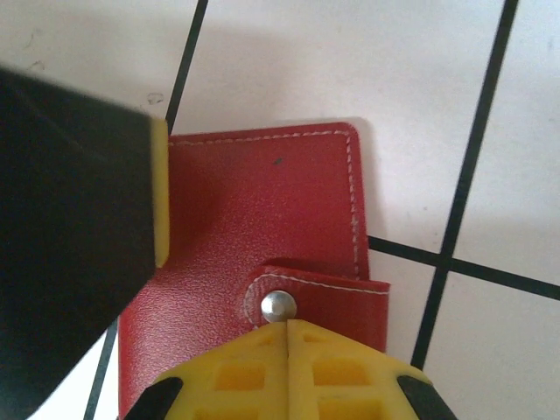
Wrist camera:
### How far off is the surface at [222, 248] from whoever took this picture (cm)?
10.6

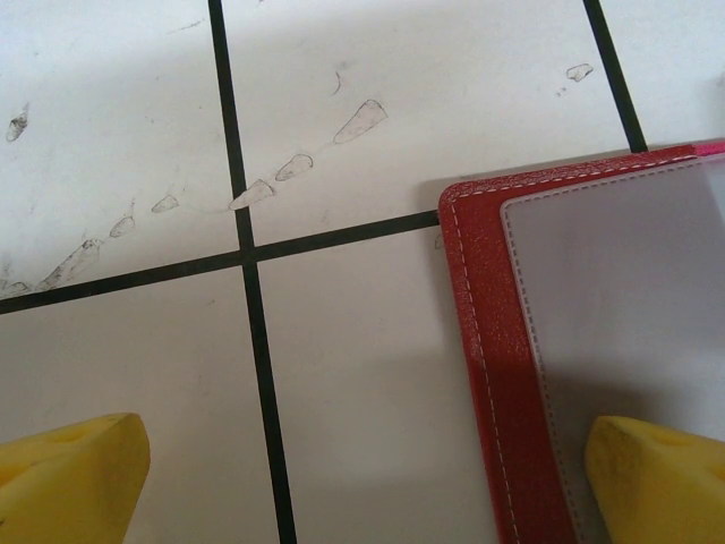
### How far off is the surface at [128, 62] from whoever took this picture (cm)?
12.8

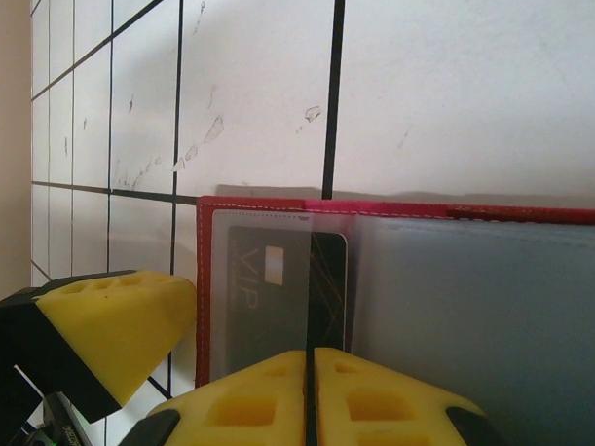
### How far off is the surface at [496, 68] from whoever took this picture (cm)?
7.7

